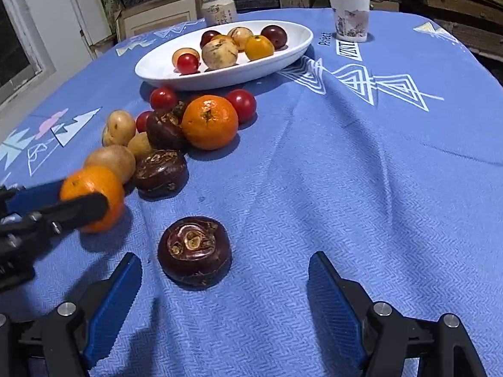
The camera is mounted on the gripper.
width of the dark brown fruit at x=194, y=252: 40 millimetres
depth order the white plate vs the blue cloth - farther: The white plate
the dark brown fruit at x=194, y=252/the red tomato at x=242, y=100 closer to camera: The dark brown fruit
the orange at x=209, y=121 width (real): 45 millimetres
estimated depth of the orange at x=209, y=121: 198 millimetres
